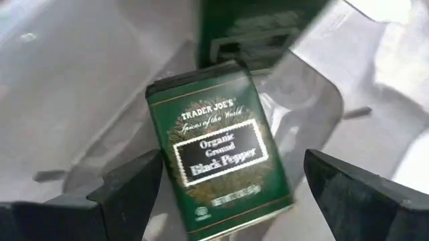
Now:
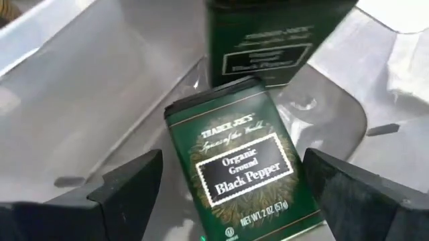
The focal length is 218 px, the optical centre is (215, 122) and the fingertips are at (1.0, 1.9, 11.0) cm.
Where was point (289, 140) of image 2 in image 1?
[267, 126]
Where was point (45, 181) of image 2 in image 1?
[27, 177]
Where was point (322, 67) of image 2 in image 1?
[306, 56]
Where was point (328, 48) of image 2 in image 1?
[313, 38]
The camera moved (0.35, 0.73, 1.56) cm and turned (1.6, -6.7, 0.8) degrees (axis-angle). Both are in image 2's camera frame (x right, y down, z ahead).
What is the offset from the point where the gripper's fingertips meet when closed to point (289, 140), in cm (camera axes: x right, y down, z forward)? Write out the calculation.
Match in image 1: (267, 126)
Lens distortion: small
Without the rotation = (267, 126) rotated by (-1.6, 6.7, -0.8) degrees = (295, 131)
Parallax in y = 131 − 140 = -9 px, too small to triangulate
Depth ≈ 9.1 cm
Right of the camera = (x − centre x) × depth ÷ focal length = (289 − 215) × 9.1 ÷ 218 = 3.1 cm
Down from the camera = (y − centre y) × depth ÷ focal length = (140 − 122) × 9.1 ÷ 218 = 0.8 cm
Offset = (right, down, depth) − fingertips = (3.1, 0.8, 9.1) − (1.0, 1.9, 11.0) = (2.1, -1.1, -1.9) cm
If I closed now, would that point be between the fingertips? maybe
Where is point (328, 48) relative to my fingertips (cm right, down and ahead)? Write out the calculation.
Match in image 1: (313, 38)
Lens distortion: too large to triangulate
Depth ≈ 13.5 cm
Right of the camera = (x − centre x) × depth ÷ focal length = (328 − 215) × 13.5 ÷ 218 = 7.0 cm
Down from the camera = (y − centre y) × depth ÷ focal length = (48 − 122) × 13.5 ÷ 218 = -4.6 cm
Offset = (right, down, depth) − fingertips = (7.0, -4.6, 13.5) − (1.0, 1.9, 11.0) = (6.0, -6.5, 2.5) cm
If I closed now, would that point be between the fingertips? no
